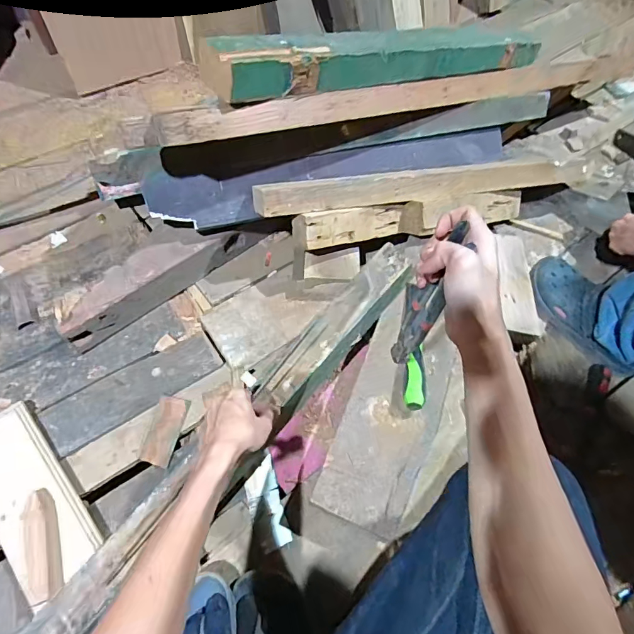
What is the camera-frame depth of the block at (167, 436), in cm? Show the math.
Edges: (176, 397), (151, 464)
True size across the line of sight ≈ 12.3 cm
Size in the image = √((176 − 151)² + (464 − 397)²) = 72 px
Focal length ≈ 420 px
Distance = focal length × true size ÷ size in the image = 420 × 12.3 ÷ 72 = 71.8 cm
